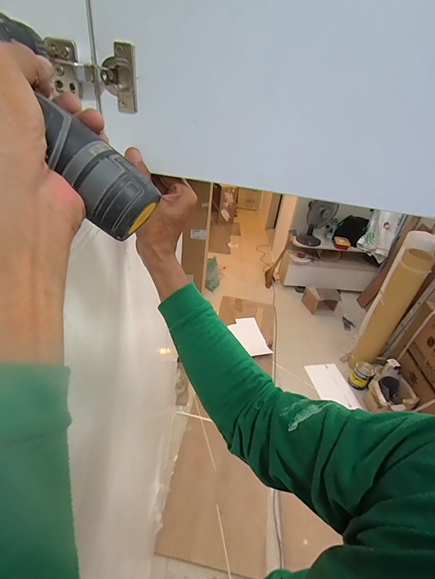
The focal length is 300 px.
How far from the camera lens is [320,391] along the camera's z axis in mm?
2629

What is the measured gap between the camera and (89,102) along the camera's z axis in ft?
1.16

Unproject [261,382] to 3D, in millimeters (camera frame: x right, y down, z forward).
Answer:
(58, 123, 400)

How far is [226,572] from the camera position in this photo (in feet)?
5.08

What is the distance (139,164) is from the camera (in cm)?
37.6

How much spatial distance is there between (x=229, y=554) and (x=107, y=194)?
2.06 m

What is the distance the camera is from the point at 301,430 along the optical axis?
32.2cm

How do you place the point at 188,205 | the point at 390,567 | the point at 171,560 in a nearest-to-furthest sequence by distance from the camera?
1. the point at 390,567
2. the point at 188,205
3. the point at 171,560

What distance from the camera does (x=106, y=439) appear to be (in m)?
0.46

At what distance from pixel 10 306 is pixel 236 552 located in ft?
6.79

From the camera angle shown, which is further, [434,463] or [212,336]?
[212,336]

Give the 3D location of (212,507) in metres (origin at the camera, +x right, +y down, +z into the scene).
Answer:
(-0.028, 1.285, 1.785)

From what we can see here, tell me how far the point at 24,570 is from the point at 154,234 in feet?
1.06

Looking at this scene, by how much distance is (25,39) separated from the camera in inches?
9.81

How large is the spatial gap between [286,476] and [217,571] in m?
1.72

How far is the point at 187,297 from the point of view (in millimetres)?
408

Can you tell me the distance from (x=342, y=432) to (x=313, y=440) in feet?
0.12

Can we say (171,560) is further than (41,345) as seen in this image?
Yes

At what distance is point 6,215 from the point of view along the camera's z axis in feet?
0.46

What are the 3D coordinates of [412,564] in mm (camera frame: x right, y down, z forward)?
(123, 174, 192)

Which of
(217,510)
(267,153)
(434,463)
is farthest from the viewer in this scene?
(217,510)

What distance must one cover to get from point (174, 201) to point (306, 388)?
259.7 cm

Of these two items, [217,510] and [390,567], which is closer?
[390,567]
